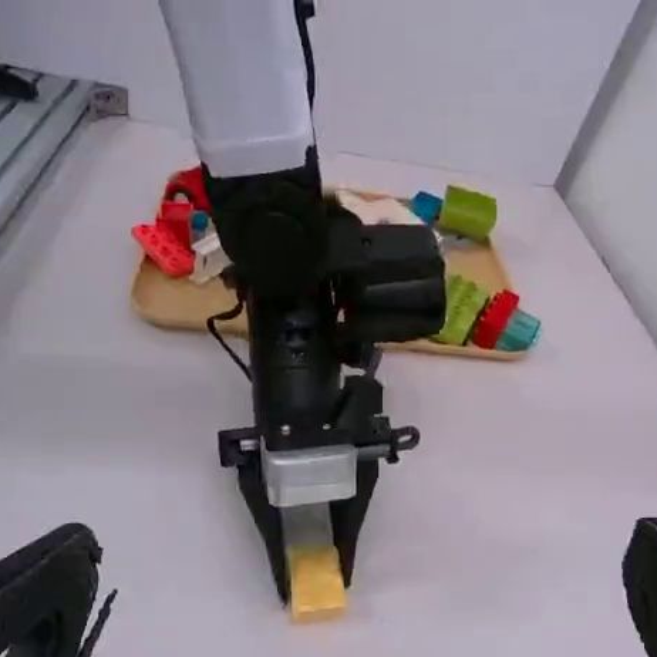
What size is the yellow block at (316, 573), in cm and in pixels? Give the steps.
Real size ≈ 4.1 cm
Opposite edges: (315, 546), (319, 618)
Size in pixels = sqrt((319 - 315)^2 + (618 - 546)^2) = 72 px
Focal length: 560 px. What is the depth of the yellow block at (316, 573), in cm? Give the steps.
Depth = focal length * real size / size in pixels = 560 * 4.1 / 72 = 31.9 cm
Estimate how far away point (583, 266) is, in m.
0.712
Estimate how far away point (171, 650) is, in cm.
30.5
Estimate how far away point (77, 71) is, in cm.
69.6
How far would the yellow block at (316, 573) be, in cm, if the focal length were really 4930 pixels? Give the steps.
Depth = focal length * real size / size in pixels = 4930 * 4.1 / 72 = 280.7 cm
